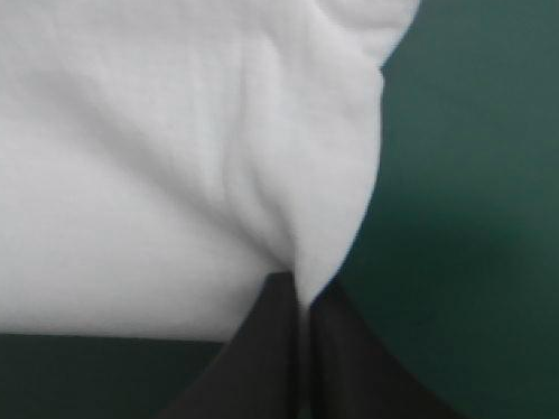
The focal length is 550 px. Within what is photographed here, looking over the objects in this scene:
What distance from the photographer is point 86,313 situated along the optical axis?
140 mm

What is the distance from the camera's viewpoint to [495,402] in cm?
14.7

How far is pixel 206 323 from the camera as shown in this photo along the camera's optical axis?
0.456ft

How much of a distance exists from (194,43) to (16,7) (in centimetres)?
4.0

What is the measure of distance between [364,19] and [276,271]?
0.205ft

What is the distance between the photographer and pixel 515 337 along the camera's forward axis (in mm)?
143

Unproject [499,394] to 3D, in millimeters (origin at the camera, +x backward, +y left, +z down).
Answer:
(-147, -57, 48)

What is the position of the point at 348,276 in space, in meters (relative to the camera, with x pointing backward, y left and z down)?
(-0.142, -0.018, 0.017)

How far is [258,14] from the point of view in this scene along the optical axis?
123 mm

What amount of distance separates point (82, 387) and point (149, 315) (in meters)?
0.031

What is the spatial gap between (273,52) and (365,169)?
3.5 centimetres

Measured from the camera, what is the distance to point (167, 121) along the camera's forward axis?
0.418 ft

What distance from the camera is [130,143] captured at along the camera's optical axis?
0.423ft

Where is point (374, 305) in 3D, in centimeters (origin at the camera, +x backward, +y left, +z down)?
(-14.4, -2.4, 2.4)

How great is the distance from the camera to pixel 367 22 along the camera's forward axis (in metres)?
0.125

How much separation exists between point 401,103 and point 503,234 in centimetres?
4.2

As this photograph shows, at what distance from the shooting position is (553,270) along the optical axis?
139mm

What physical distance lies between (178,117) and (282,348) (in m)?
0.063
